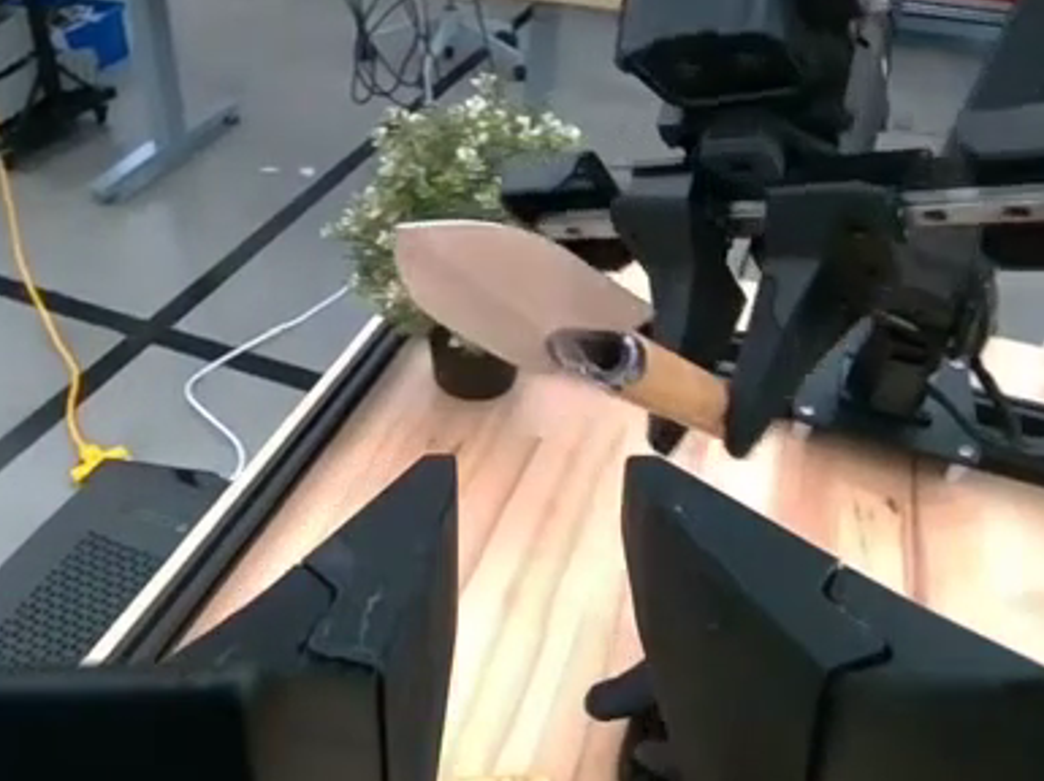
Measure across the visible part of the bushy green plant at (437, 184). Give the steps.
True size: about 15.8 cm
Endpoints: (355, 289), (507, 97)
Size in the image = sqrt((507 - 355)^2 + (289 - 97)^2) = 245 px
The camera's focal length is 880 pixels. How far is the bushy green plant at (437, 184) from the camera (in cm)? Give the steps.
Distance = focal length * true size / size in the image = 880 * 15.8 / 245 = 56.8 cm
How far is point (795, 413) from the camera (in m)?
0.633
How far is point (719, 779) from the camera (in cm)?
7.7
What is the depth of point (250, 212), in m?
2.625
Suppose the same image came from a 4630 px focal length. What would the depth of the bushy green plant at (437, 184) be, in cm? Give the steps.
Distance = focal length * true size / size in the image = 4630 * 15.8 / 245 = 298.6 cm
